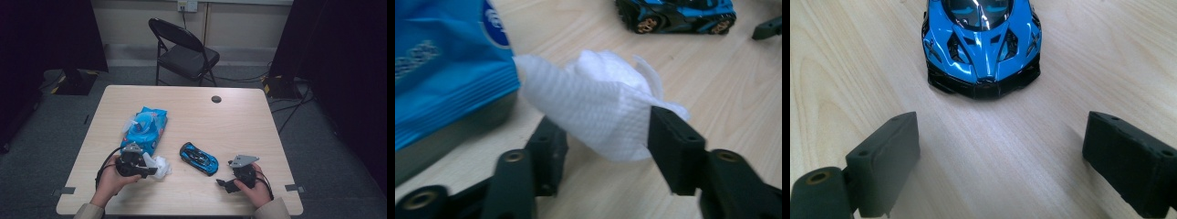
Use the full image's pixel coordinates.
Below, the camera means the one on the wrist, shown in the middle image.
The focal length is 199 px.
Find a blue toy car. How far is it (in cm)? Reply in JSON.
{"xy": [675, 15], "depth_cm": 17.4}
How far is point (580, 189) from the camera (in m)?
0.121
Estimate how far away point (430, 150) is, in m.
0.109
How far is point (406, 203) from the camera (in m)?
0.051
